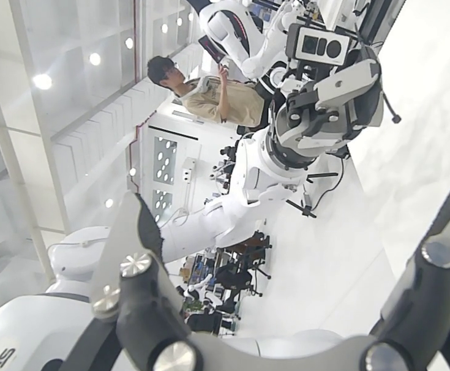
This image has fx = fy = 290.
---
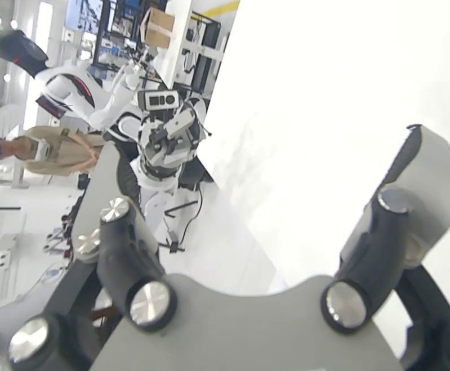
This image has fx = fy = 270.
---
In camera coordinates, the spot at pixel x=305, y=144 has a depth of 0.37 meters.
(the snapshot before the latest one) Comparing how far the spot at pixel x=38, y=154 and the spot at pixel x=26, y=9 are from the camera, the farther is the spot at pixel x=38, y=154.
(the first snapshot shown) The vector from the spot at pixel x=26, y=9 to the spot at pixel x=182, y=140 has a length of 2.65 meters.
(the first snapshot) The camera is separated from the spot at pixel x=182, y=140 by 5.57 meters.
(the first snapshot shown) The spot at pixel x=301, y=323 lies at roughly 2.44 meters from the camera.
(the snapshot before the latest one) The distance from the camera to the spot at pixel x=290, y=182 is 0.36 meters.
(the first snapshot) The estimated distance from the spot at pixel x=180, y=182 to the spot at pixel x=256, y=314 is 2.95 meters.
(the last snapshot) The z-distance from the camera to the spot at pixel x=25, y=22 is 4.32 meters.
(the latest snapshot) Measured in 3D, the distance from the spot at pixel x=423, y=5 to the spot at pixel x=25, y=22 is 6.11 meters.
